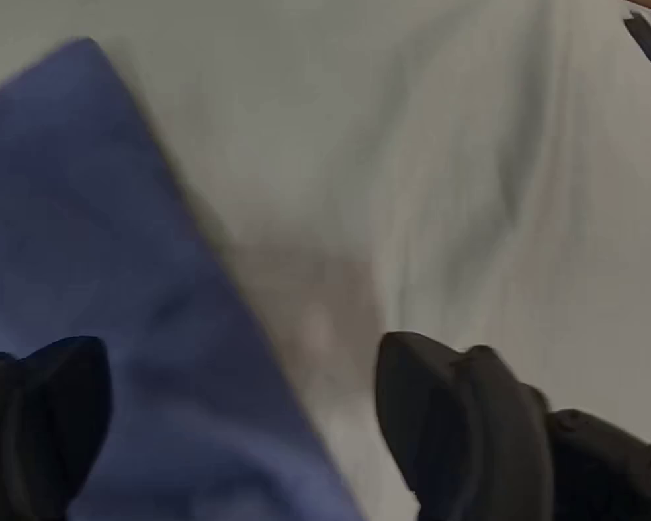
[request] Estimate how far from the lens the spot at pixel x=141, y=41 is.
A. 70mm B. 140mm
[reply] B
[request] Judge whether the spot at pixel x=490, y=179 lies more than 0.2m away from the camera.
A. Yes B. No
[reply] B
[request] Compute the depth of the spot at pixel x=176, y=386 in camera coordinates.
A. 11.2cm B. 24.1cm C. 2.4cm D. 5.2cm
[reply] A
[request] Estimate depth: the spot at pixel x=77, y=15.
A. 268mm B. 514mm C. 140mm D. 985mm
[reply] C
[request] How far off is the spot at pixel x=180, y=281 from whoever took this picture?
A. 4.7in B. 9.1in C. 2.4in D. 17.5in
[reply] A
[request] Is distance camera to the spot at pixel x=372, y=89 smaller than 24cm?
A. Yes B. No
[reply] A
